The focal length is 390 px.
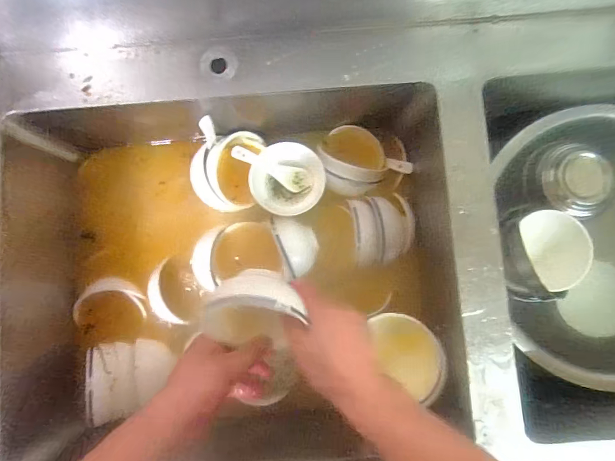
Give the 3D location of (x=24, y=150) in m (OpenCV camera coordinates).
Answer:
(-0.357, -0.101, 0.477)

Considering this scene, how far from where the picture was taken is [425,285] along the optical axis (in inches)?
22.15

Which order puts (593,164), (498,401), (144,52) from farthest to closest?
1. (593,164)
2. (144,52)
3. (498,401)

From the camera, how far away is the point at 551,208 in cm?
56.1

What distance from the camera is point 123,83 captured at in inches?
18.42

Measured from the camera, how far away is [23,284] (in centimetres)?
46.0

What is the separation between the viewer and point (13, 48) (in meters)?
0.45

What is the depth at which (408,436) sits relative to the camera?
34.0 centimetres

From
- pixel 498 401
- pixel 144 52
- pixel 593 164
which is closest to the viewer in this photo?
pixel 498 401

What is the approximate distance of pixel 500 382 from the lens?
427 millimetres

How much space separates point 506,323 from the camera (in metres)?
0.43

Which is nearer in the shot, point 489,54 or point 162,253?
point 489,54

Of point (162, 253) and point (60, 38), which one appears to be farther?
point (162, 253)

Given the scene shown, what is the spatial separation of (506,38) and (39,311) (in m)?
0.67

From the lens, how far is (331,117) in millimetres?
586

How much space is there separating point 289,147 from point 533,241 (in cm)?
37.9

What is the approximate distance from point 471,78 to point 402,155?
150 mm

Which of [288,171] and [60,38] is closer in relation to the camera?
[60,38]

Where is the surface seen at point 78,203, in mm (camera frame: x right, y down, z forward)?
(-344, -41, 571)

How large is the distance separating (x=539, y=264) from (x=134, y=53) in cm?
61.3

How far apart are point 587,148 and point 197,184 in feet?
1.84

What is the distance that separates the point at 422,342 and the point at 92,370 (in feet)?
1.44

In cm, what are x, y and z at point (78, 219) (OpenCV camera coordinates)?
(-34.4, -1.7, 57.2)
